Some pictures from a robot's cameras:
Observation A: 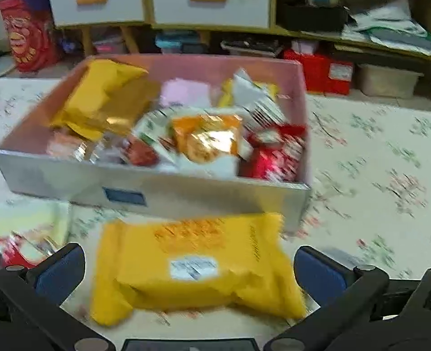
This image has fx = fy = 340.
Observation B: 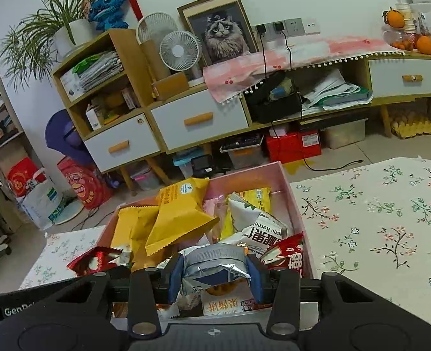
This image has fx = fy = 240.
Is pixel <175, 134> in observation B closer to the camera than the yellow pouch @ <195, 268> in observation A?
No
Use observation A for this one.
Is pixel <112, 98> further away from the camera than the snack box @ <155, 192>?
Yes
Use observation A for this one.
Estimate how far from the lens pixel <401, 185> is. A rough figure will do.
26 centimeters
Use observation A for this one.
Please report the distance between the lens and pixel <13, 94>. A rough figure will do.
41 centimeters
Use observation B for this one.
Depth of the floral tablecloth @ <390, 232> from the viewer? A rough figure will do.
19 centimeters
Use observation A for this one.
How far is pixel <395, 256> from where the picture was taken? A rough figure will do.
21 centimeters
